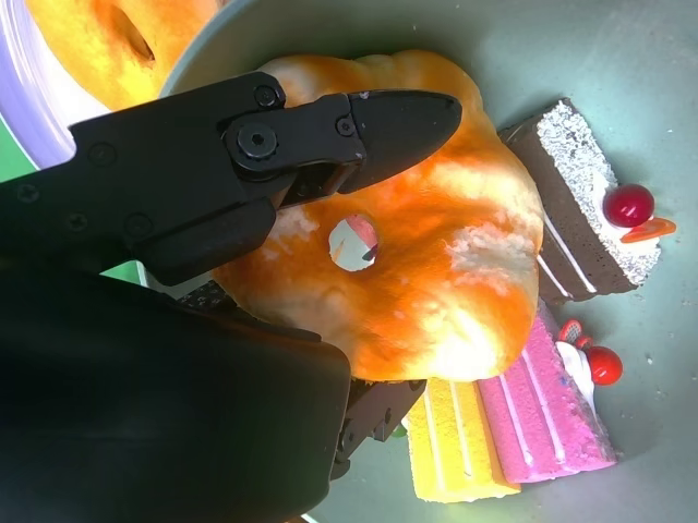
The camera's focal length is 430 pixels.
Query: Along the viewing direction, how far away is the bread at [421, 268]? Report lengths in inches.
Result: 4 inches
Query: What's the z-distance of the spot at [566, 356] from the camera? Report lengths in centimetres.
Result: 16 centimetres
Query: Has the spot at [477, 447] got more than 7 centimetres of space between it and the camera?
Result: yep
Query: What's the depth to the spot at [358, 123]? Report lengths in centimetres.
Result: 8 centimetres
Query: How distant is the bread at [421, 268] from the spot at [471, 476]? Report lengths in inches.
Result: 4 inches
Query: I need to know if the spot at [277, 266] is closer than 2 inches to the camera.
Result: nope
